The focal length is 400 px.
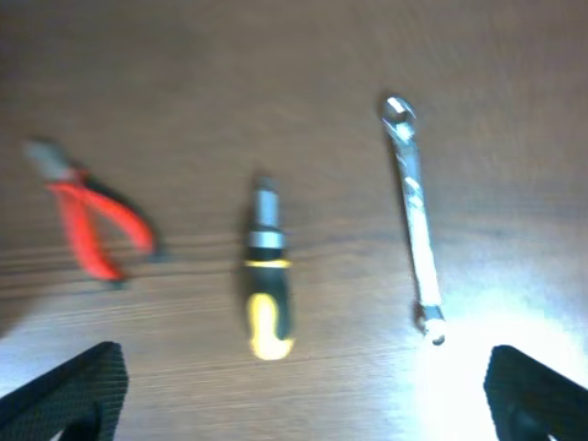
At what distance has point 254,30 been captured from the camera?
25.3 centimetres

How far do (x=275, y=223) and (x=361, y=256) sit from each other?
0.065 m

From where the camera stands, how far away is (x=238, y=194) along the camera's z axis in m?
0.270

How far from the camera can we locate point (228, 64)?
0.257 meters

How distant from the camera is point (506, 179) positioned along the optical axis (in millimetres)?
260

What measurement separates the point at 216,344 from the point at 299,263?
8.6cm

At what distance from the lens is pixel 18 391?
0.070 meters

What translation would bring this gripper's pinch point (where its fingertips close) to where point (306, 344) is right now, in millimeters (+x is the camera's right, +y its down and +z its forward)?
(7, 55, 190)

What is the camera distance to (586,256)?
265mm

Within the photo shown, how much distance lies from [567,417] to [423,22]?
0.244 m

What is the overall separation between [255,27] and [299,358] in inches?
8.94

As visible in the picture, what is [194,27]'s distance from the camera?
0.836ft

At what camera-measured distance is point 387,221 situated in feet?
0.880

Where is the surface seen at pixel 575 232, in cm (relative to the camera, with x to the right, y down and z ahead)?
(19.1, 0.8, 26.3)

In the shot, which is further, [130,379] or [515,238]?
[130,379]

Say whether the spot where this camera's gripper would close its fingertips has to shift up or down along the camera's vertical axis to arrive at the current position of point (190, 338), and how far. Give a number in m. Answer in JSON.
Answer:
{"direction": "down", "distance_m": 0.051}

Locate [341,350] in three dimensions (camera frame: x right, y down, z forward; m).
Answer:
(0.034, 0.094, 0.285)

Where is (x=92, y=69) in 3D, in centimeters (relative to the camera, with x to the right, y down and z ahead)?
(-13.2, -9.9, 26.2)

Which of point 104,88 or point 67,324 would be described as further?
point 67,324

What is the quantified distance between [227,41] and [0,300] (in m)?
0.245

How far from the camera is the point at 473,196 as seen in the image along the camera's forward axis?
0.862 ft

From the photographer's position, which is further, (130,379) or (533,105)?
(130,379)

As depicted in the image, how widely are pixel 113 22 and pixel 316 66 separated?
13.4 centimetres

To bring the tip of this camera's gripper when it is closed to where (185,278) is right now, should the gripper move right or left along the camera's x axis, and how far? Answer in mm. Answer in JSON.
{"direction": "left", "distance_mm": 79}

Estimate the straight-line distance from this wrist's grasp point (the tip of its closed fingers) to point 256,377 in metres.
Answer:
0.214
